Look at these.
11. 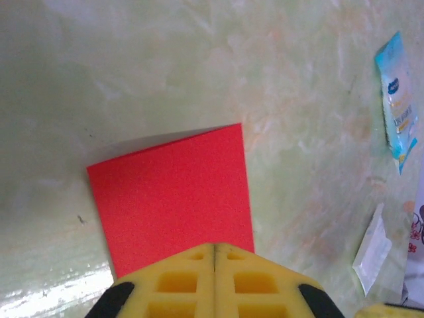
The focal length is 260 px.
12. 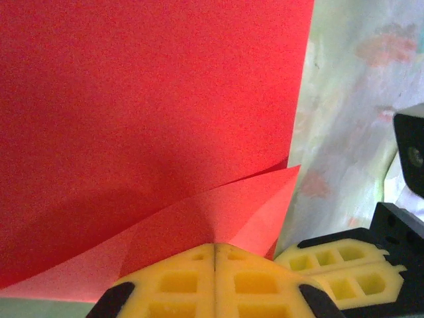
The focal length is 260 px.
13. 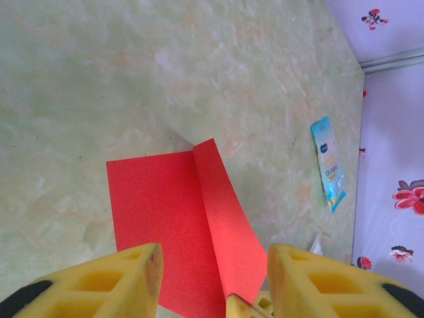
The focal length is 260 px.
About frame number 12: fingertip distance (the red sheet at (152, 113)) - 5.5 centimeters
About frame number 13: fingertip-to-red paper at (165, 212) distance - 14.4 centimeters
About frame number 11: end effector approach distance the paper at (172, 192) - 4.6 centimeters
